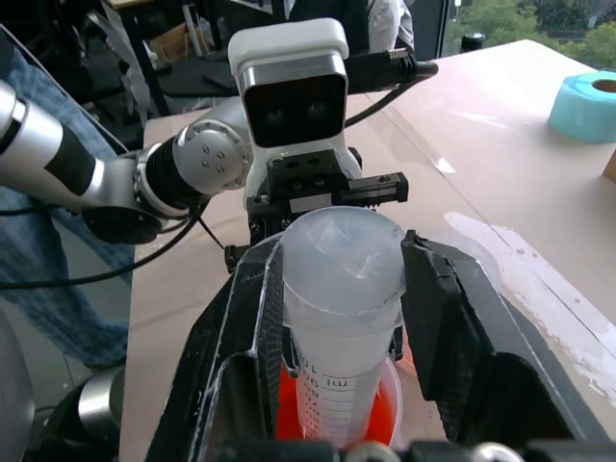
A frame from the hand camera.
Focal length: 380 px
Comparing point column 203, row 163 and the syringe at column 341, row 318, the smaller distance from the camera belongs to the syringe at column 341, row 318.
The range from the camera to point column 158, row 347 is 331 mm.
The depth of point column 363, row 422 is 163 mm.
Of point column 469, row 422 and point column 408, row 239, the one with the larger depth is point column 408, row 239.
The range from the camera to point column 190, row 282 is 379 mm.
